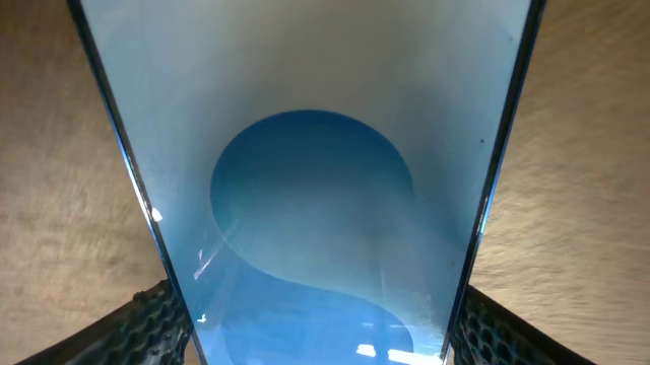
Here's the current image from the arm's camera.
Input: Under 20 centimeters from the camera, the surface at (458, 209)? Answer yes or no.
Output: yes
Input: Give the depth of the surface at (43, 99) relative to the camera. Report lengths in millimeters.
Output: ~70 millimeters
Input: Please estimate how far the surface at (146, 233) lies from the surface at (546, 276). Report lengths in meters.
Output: ~0.115 meters
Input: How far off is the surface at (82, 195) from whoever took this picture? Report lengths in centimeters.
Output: ~8.1 centimeters
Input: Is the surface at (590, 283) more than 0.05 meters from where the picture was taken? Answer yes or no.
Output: yes
